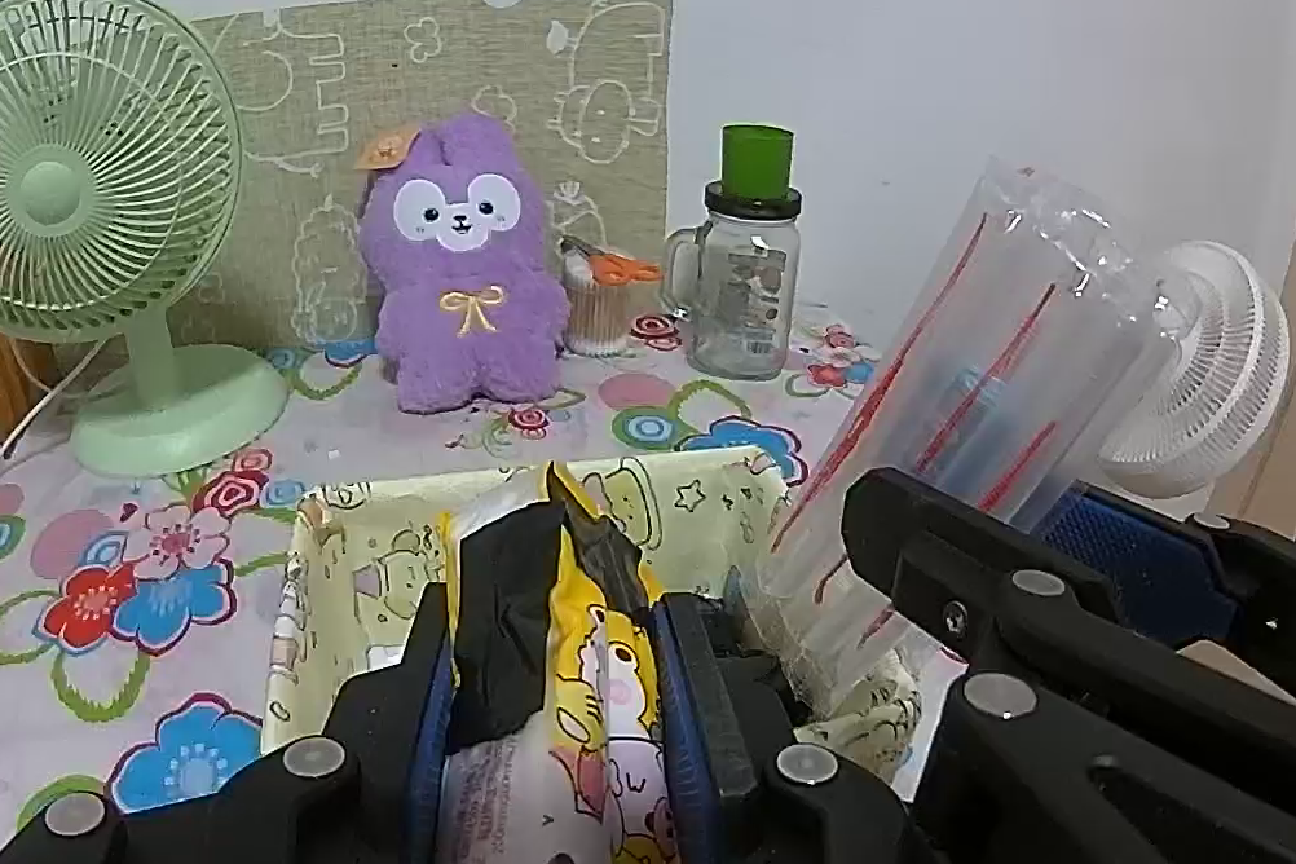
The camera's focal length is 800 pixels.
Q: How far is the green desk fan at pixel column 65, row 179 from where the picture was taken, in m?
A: About 0.350m
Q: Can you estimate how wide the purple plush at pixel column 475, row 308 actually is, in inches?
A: About 4.9in
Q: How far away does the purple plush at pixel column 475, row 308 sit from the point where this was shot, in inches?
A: About 21.3in
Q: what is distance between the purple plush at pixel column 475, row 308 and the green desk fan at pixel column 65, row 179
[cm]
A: About 28.4cm
